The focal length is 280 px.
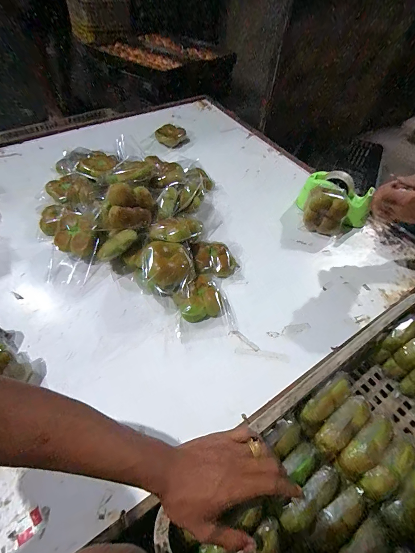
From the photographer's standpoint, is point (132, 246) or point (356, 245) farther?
point (356, 245)

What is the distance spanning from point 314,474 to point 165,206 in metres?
0.602

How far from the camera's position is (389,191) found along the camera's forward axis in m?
0.588

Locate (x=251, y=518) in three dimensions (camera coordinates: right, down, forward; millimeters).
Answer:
(54, 298, 347)

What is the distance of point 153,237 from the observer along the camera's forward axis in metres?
0.640

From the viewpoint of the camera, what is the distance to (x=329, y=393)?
44.4cm

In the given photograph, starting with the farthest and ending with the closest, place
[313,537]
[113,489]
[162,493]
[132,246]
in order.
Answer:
[132,246] > [113,489] > [313,537] > [162,493]

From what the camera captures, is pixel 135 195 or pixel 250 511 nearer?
pixel 250 511

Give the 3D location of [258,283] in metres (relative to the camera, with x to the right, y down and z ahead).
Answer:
(0.123, 0.017, 0.687)

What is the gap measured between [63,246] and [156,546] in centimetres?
60.2

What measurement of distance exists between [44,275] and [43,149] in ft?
1.979

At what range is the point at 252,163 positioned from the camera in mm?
1002

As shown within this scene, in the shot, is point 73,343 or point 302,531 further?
point 73,343

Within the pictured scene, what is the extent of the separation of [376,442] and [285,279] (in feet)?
1.236

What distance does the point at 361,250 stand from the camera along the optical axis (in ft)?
2.541

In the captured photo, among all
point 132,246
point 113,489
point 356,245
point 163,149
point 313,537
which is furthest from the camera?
point 163,149

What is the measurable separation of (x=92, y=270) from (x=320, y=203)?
0.614 meters

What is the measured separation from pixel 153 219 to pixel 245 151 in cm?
56.7

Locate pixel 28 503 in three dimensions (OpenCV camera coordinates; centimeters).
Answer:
(-26.3, 33.5, 41.6)

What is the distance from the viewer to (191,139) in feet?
3.482

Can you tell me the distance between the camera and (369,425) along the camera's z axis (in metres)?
0.419

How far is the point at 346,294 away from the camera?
68.0cm

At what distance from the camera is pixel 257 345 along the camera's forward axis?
581mm
